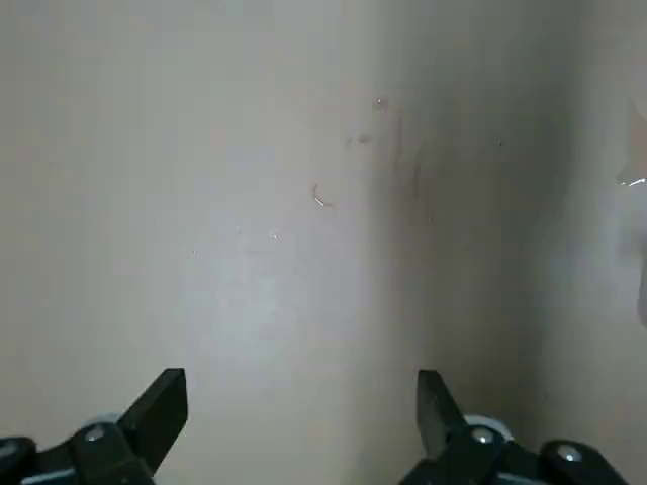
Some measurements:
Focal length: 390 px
Can you measure the surface at [278, 271] to the surface at [164, 93]? Give it in inches.
Answer:
Approximately 11.8 in.
Give me the range from the camera to the surface at [164, 93]. Give it in inches.
Answer:
Approximately 21.6 in.
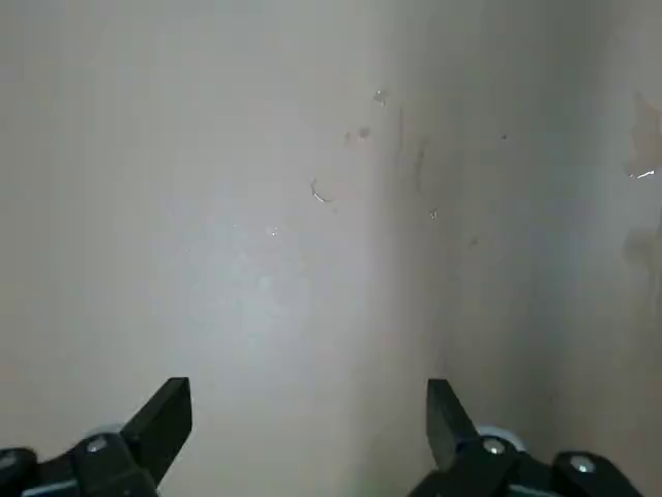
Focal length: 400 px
Can you measure the surface at [83, 419] to the surface at [347, 156]? Give it in inches.
Answer:
Approximately 22.9 in.
Give me the range from the camera to the surface at [328, 141]. Give it in inches.
Answer:
Approximately 21.7 in.
